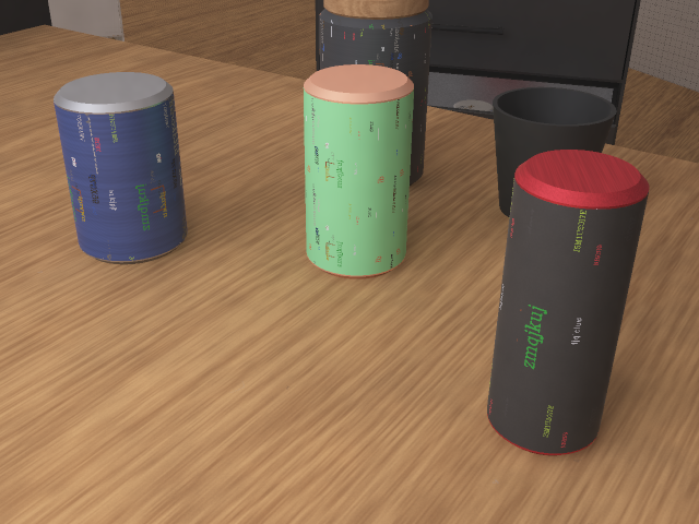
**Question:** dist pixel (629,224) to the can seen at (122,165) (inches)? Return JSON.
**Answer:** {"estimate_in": 12.1}

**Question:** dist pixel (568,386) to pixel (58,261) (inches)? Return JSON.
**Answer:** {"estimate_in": 13.6}

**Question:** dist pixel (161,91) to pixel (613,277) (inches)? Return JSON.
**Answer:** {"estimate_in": 11.9}

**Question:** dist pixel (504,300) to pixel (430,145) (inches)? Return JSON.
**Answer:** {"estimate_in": 14.9}

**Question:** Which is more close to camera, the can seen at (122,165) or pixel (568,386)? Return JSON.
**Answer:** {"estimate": "pixel (568,386)"}

